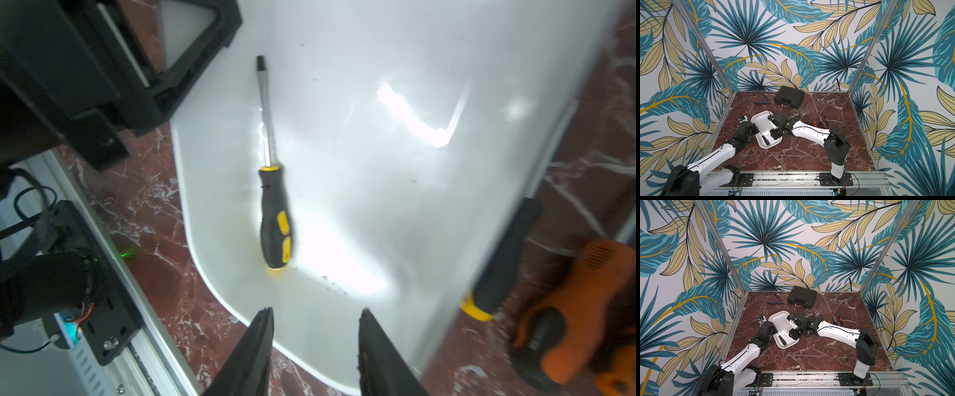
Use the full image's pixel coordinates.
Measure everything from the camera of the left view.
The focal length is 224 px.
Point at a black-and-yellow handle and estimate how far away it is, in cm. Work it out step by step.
Pixel: (503, 260)
Opposite edges: (474, 317), (540, 203)
Size in pixels = √((540 − 474)² + (317 − 203)²) = 132 px
Actual size ≈ 9.1 cm
Distance from the camera = focal length × actual size / size in pixels = 224 × 9.1 / 132 = 15.4 cm
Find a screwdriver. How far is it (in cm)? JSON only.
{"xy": [274, 212], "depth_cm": 17.7}
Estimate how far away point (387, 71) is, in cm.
13.6
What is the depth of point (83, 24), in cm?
8.2
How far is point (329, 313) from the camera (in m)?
0.171
